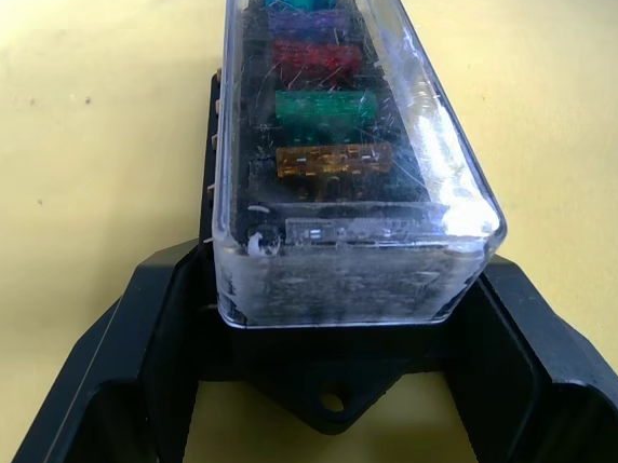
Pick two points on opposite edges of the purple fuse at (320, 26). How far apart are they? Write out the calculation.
Real size ≈ 1.9 cm
Edges: (269, 27), (350, 26)
Apparent size = √((350 - 269)² + (27 - 26)²) = 81 px
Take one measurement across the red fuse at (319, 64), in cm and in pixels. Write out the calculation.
Real size ≈ 1.9 cm
Edges: (273, 64), (361, 64)
Apparent size = 361 - 273 = 88 px
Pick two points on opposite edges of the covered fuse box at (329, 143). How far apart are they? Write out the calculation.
Real size ≈ 4.3 cm
Edges: (218, 143), (467, 143)
Apparent size = 467 - 218 = 249 px
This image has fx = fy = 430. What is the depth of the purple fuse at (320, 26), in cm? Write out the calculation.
Depth = focal length × real size / apparent size = 430 × 1.9 / 81 = 10.1 cm
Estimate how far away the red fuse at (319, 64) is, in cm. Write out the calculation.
Depth = focal length × real size / apparent size = 430 × 1.9 / 88 = 9.3 cm
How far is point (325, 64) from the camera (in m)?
0.090
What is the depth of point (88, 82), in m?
0.160
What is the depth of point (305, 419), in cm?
7.5
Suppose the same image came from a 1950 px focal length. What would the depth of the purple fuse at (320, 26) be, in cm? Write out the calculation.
Depth = focal length × real size / apparent size = 1950 × 1.9 / 81 = 45.7 cm
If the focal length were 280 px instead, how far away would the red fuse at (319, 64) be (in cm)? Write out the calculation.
Depth = focal length × real size / apparent size = 280 × 1.9 / 88 = 6.0 cm
